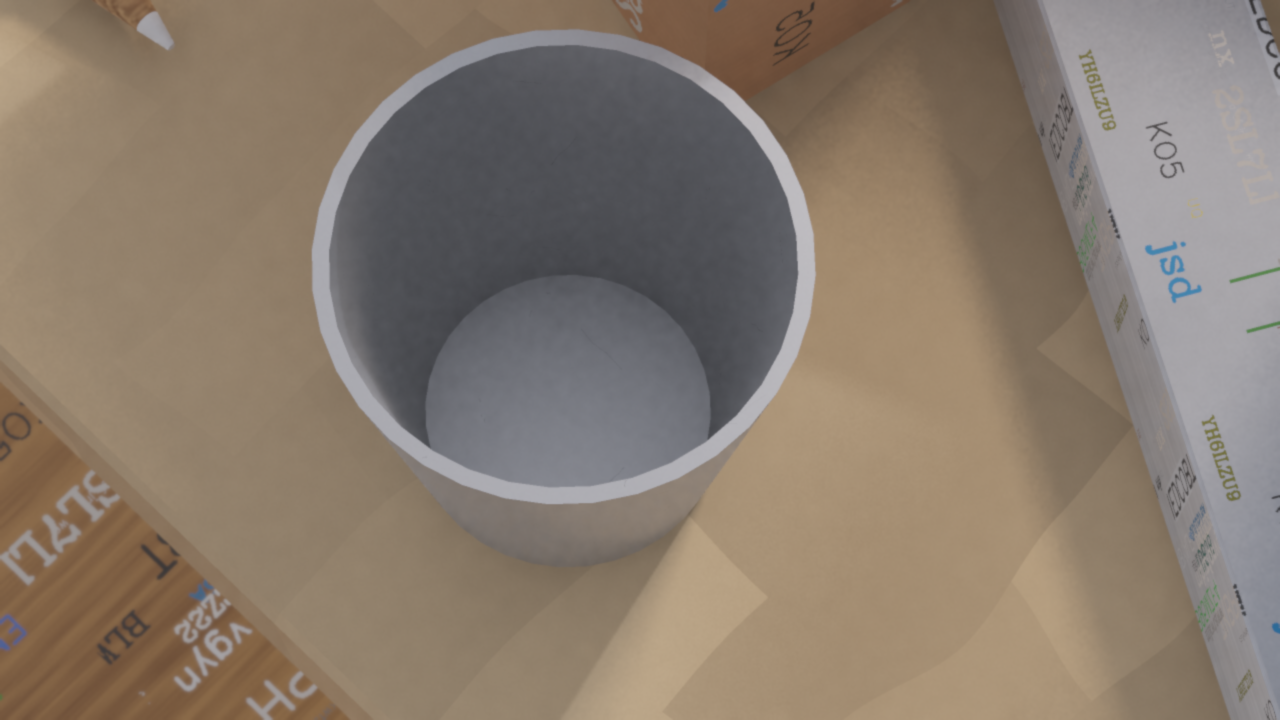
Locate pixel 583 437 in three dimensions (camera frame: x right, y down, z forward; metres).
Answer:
(-0.011, 0.015, 0.787)

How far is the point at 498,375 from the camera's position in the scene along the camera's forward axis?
79.1 centimetres

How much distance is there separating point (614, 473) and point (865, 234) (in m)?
0.072

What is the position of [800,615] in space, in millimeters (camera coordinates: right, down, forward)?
(31, 50, 781)

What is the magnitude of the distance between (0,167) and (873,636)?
20.0 cm

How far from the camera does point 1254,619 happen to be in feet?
2.427

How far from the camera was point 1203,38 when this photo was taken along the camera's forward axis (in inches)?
30.54

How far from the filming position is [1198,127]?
0.770 meters

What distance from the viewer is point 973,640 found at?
2.557 feet

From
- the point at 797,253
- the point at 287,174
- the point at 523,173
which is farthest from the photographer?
the point at 287,174

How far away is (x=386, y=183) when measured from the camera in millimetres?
729

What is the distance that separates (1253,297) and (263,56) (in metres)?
0.207

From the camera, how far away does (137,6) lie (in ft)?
2.644

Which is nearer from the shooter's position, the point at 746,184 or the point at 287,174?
the point at 746,184

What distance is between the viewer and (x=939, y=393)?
0.795 meters

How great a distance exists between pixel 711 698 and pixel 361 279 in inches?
4.41

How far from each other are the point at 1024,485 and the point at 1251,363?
57 millimetres

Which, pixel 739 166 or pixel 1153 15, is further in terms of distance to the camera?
pixel 1153 15

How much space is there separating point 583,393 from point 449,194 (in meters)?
0.058

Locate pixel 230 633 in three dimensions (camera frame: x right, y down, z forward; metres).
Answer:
(-0.172, 0.115, 1.682)

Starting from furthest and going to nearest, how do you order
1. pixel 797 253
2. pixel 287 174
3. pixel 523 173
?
pixel 287 174, pixel 523 173, pixel 797 253

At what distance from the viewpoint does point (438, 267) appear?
0.770 m
